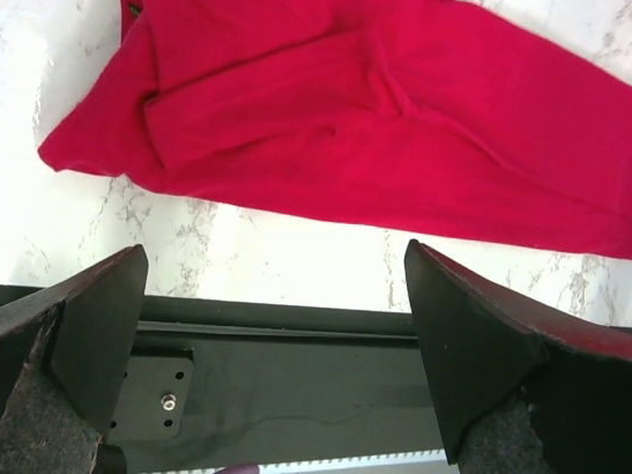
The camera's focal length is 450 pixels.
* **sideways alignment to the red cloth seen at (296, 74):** 1.4 cm to the right.
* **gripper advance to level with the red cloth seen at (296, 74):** 17.3 cm.
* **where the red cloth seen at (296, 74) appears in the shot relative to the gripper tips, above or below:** Above.
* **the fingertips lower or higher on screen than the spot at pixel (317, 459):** Higher.
